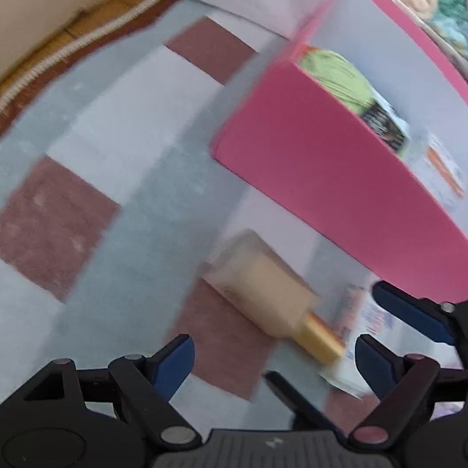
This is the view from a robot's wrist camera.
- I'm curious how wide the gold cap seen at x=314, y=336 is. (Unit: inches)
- 0.9 in
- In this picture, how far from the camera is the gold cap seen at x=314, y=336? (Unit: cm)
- 21.3 cm
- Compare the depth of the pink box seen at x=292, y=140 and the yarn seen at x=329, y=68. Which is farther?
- the yarn
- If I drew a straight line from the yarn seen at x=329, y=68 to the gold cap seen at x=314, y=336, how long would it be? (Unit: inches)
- 7.5 in
